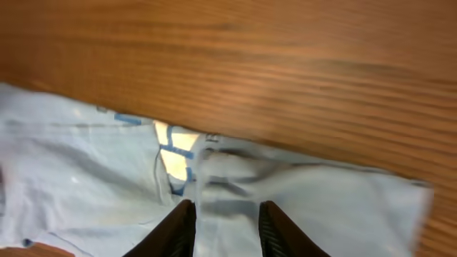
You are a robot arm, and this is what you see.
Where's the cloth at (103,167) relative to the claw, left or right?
left
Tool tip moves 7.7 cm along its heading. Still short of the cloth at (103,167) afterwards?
yes
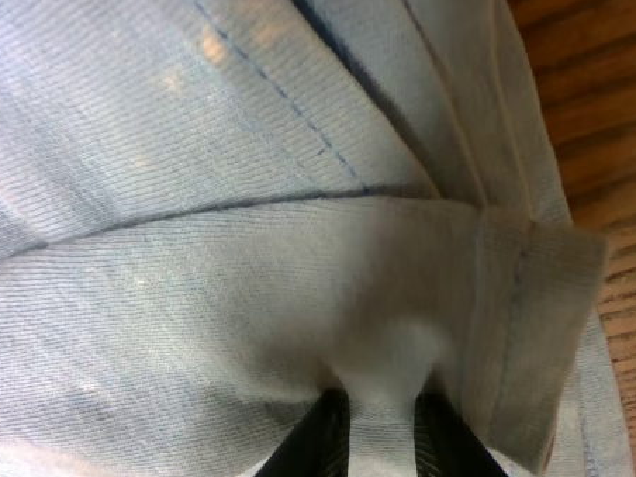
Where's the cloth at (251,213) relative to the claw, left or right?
left
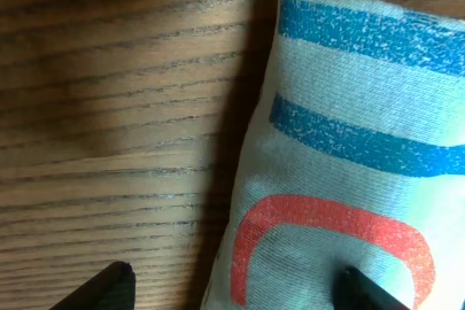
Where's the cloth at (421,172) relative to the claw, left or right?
right
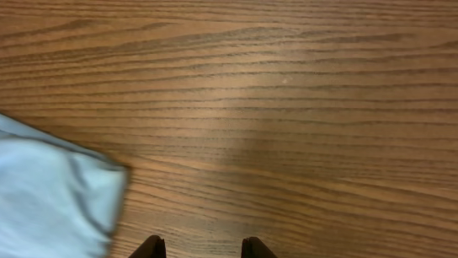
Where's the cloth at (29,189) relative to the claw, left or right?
left
